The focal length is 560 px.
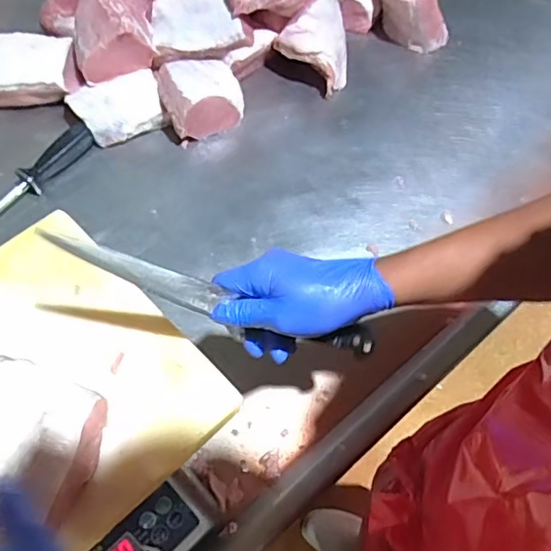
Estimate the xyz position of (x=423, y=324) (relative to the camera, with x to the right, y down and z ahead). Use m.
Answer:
(0.179, 0.060, 0.677)

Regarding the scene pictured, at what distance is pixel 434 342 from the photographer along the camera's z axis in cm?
67.1

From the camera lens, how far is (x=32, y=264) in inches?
22.58

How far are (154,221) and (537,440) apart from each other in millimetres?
614

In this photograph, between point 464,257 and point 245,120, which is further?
point 245,120

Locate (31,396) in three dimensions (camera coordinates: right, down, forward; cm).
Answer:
(-19.9, 9.8, 45.6)

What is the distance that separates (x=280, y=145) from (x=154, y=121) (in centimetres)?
19.8

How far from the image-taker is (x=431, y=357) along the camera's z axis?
651mm

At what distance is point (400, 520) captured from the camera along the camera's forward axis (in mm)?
333

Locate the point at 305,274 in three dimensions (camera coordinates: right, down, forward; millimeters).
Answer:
(25, -1, 451)

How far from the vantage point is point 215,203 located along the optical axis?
811 mm

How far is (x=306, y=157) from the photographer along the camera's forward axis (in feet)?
2.786

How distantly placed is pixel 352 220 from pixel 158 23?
440mm

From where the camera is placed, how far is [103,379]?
0.520m

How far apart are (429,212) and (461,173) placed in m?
0.099

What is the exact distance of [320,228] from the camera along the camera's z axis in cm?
77.7

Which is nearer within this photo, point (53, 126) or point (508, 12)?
point (53, 126)

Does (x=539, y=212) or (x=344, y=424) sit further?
(x=344, y=424)

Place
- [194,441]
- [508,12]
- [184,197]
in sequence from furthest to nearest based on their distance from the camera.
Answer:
[508,12]
[184,197]
[194,441]

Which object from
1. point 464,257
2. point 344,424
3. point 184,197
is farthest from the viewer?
point 184,197

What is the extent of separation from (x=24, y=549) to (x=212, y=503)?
24.9 cm

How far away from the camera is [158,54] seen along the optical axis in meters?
0.861

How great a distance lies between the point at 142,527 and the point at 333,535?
34.87 inches
